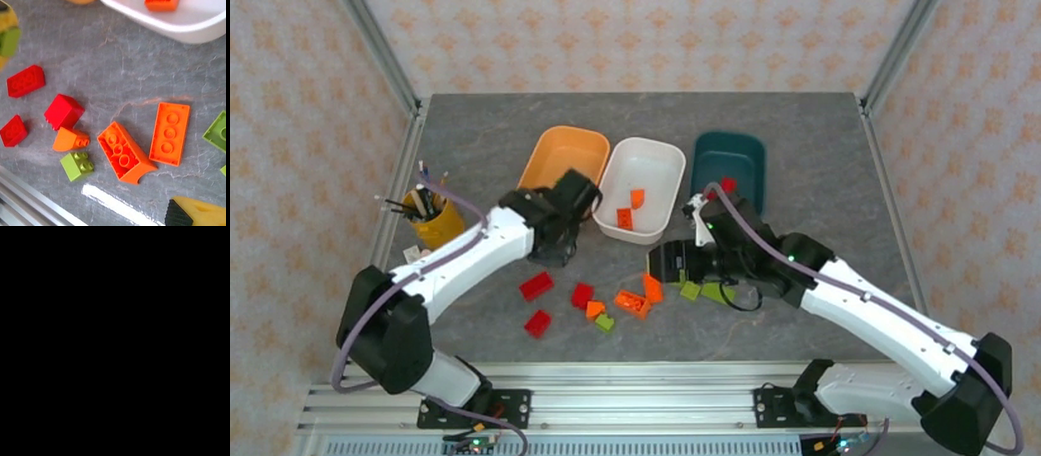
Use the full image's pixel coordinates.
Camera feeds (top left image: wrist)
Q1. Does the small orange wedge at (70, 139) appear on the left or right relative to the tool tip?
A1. left

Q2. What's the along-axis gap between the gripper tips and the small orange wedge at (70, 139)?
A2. 0.187 m

